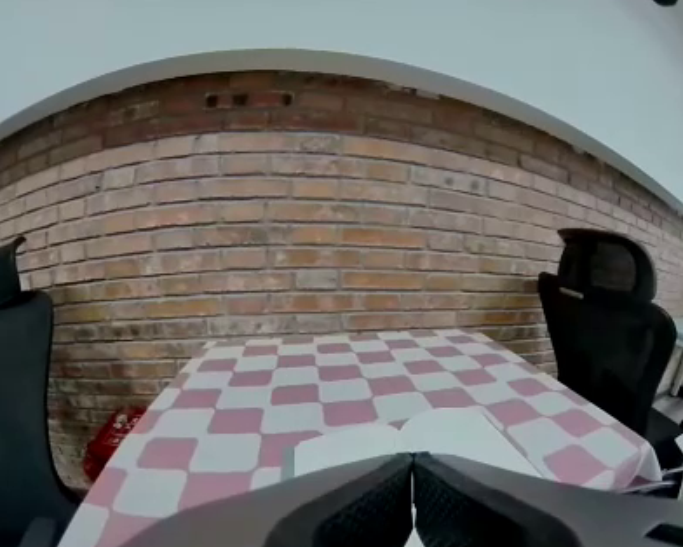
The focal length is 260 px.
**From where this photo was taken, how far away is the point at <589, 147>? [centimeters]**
62.2 cm

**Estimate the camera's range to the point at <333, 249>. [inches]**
27.8 in

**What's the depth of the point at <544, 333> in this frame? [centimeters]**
78.7 cm

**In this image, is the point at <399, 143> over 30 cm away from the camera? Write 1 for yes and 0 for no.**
1

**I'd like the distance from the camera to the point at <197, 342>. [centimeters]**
70.7 cm

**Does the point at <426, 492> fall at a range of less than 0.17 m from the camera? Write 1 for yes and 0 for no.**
1

